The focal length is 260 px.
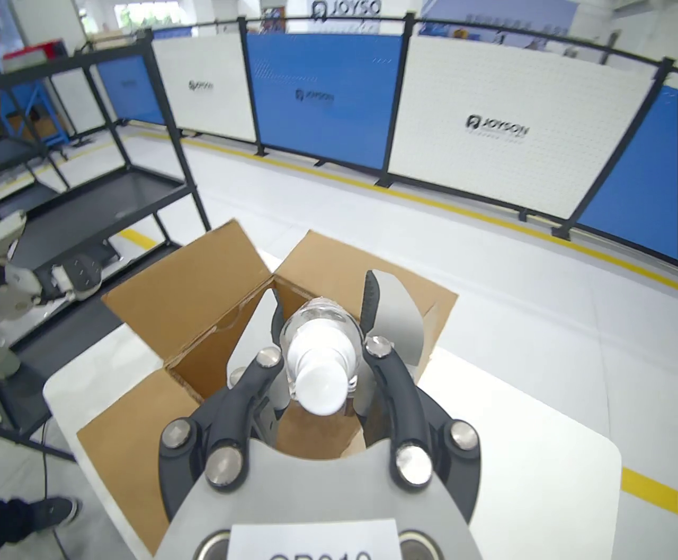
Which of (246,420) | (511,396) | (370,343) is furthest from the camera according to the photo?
(511,396)

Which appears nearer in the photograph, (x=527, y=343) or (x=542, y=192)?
(x=527, y=343)

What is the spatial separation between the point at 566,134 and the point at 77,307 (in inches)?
107.80

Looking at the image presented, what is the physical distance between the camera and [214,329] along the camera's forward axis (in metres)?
0.410

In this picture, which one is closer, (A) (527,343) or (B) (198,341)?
(B) (198,341)

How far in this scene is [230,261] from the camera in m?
0.425

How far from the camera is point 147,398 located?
320mm

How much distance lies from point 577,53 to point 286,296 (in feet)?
7.251

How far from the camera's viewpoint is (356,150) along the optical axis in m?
2.278

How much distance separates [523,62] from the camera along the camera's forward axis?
1.424 m

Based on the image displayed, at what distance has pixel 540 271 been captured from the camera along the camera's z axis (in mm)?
1586

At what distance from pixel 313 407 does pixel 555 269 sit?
2118 mm

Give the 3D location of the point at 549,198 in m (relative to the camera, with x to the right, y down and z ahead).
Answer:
(1.599, -0.580, 1.783)

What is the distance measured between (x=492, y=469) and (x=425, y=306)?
0.949ft

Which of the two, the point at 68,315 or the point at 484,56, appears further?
the point at 484,56

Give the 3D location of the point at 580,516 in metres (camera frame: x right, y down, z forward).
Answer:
(0.389, 0.371, 0.345)

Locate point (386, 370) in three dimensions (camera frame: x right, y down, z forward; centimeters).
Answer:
(1.8, 3.0, 8.2)

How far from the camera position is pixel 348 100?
2.040 m

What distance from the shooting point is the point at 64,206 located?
677 millimetres

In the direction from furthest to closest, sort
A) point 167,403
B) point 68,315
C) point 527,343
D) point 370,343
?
1. point 527,343
2. point 68,315
3. point 167,403
4. point 370,343

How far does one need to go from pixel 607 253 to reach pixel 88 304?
3.006 meters

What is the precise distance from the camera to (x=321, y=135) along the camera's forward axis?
2320mm

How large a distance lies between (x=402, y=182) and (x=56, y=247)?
2369 millimetres
